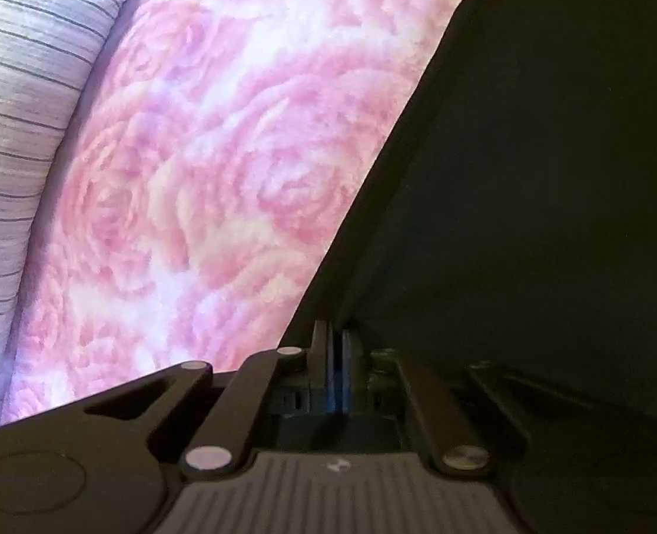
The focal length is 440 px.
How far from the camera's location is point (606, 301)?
153 millimetres

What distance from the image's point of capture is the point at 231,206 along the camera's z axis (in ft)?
0.750

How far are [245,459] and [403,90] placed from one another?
178 mm

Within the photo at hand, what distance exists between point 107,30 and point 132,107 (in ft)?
0.253

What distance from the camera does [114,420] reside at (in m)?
0.070

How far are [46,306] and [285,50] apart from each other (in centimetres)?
25.1

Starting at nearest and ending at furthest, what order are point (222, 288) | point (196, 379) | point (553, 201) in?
1. point (196, 379)
2. point (553, 201)
3. point (222, 288)

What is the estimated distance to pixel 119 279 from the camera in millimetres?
254

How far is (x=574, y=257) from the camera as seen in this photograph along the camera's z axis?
16.0 centimetres

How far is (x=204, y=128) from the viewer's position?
23.5 cm

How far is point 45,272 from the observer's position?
284 mm

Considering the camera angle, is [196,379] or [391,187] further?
[391,187]

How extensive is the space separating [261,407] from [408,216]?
4.87 inches

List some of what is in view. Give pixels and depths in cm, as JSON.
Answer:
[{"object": "black garment", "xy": [611, 145], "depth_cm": 15.1}, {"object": "pink rose bedspread", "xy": [241, 157], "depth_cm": 22.6}]

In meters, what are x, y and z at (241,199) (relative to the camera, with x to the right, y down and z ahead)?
(-0.046, -0.035, 0.226)

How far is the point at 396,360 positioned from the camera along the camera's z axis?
0.358 ft

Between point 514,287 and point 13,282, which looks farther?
point 13,282

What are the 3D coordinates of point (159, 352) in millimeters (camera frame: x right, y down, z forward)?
(-101, 52, 246)
